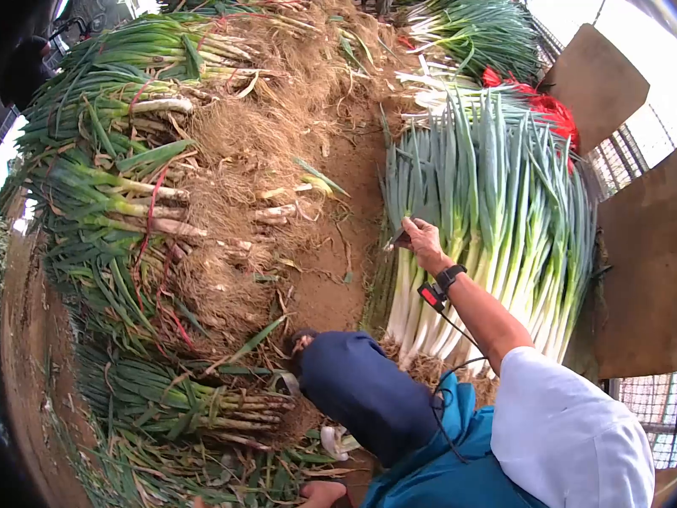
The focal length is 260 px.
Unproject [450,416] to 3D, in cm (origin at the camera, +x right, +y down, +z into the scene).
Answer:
(19.0, 28.2, 35.4)

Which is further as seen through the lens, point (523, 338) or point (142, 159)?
point (142, 159)

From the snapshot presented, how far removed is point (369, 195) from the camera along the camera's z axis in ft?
3.08

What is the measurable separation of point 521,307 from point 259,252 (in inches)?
29.36

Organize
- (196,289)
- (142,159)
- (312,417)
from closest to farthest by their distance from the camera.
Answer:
(142,159) < (196,289) < (312,417)

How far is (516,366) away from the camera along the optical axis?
0.829 ft

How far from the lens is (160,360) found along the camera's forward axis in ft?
2.43

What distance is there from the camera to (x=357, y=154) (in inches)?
40.03

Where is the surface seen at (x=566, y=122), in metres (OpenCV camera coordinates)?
(1.315, -0.771, 0.915)

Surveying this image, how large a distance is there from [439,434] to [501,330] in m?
0.20

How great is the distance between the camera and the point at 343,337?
34.1 cm

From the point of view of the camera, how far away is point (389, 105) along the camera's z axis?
1.06 m

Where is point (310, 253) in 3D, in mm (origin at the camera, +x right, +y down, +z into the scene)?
(-97, -3, 893)

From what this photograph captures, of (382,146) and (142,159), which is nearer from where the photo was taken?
(142,159)

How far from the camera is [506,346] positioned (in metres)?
0.31

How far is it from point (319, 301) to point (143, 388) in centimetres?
70.6

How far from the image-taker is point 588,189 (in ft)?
3.10

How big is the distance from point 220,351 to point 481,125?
3.547 feet

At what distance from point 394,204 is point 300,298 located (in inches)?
17.52

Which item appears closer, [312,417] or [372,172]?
[312,417]

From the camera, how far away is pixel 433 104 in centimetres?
99.6

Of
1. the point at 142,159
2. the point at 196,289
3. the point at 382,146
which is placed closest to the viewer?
the point at 142,159

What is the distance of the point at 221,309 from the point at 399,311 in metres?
0.52
